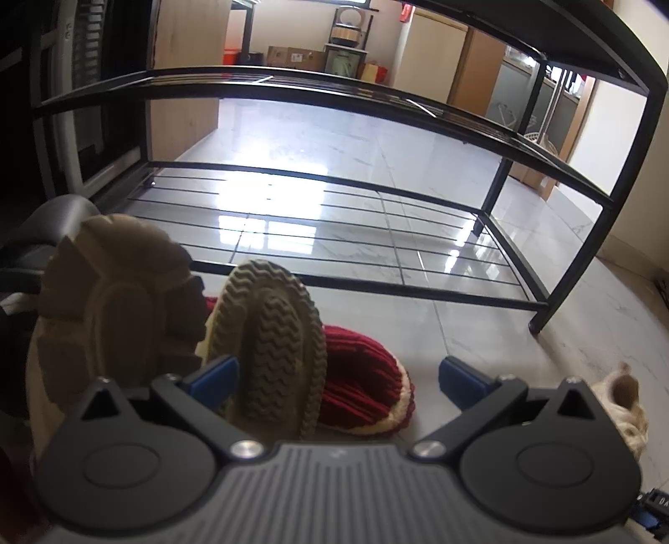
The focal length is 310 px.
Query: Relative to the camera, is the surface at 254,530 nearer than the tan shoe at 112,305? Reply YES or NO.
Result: YES.
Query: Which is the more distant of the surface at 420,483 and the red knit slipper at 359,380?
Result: The red knit slipper at 359,380.
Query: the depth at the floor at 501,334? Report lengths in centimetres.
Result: 41.6 centimetres.
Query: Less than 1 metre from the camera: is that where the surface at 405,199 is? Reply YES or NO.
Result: YES.
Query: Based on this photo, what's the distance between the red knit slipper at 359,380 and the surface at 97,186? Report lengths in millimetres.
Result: 559 millimetres.
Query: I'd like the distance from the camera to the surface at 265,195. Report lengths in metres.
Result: 0.581 metres.
